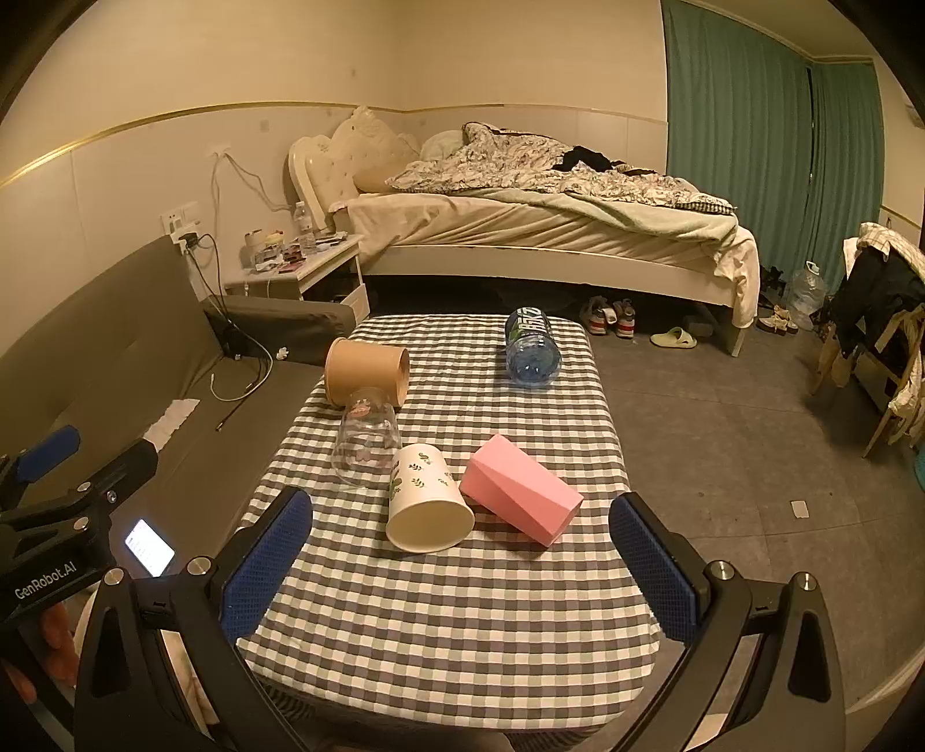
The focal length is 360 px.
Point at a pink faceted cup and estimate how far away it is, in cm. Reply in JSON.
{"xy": [524, 498], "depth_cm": 27.7}
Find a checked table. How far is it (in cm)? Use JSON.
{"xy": [440, 625], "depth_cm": 23.7}
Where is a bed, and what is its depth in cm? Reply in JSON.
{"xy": [550, 232], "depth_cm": 130.4}
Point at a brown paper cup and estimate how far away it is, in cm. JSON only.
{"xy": [366, 371], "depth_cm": 39.8}
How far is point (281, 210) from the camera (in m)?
1.326
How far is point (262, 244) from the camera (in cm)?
113.4
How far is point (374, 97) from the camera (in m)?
1.800
